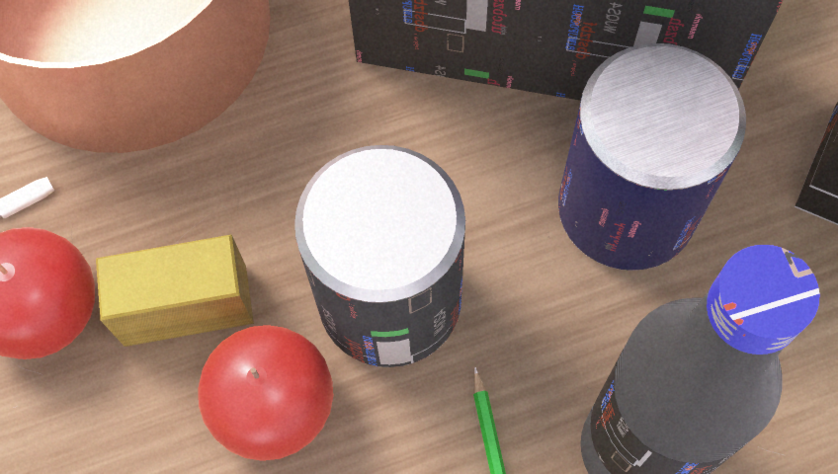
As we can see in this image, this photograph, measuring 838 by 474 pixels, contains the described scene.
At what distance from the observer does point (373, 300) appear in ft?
1.542

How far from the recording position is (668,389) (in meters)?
0.398

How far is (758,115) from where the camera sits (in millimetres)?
620

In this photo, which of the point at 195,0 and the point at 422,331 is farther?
the point at 195,0

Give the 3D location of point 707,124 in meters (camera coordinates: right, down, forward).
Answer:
(0.127, -0.050, 0.495)

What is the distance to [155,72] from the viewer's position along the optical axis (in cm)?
55.3

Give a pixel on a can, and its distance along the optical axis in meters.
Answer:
[383, 253], 0.474 meters

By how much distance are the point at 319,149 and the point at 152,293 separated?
132 mm

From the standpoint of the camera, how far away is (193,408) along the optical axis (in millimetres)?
563

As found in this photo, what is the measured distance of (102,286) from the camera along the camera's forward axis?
0.538 m

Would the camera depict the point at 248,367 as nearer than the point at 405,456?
Yes

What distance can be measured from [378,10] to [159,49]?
116 mm

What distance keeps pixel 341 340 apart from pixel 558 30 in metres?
0.190

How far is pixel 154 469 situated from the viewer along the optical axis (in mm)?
551

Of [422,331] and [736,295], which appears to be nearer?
[736,295]

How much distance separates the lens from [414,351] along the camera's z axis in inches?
21.48

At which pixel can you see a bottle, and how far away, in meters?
[702,370], 0.378 meters

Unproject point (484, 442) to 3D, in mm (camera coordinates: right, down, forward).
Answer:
(32, 101, 549)
